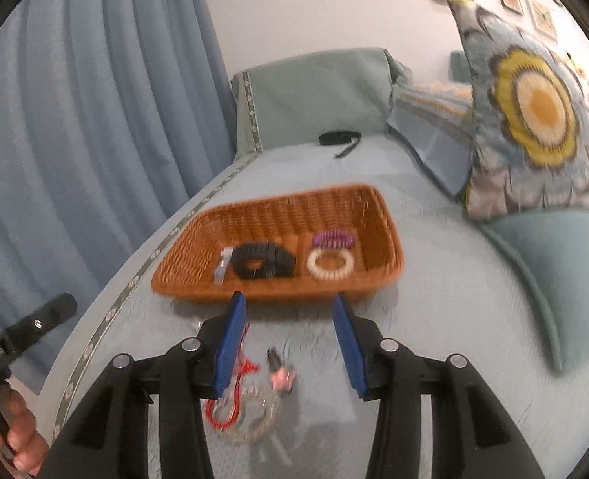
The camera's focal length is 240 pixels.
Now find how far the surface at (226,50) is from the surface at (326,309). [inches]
about 56.1 inches
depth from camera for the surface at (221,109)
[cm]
about 109.0 centimetres
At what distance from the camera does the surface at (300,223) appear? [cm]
about 36.4 centimetres
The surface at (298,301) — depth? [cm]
about 25.8 centimetres
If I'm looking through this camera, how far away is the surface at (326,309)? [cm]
about 25.5 centimetres
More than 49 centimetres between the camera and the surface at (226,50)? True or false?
true
